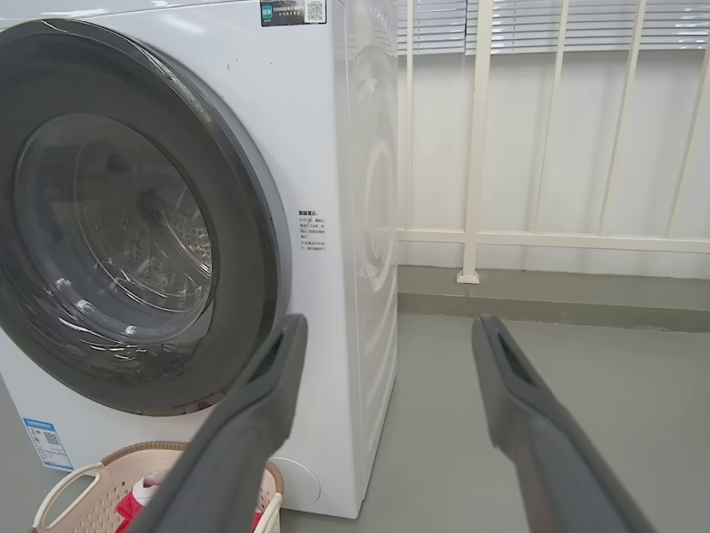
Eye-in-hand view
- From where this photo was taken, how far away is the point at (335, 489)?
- 61.8cm
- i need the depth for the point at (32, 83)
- 47.2cm
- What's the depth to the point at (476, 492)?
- 69.9cm
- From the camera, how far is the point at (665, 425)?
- 81.8cm
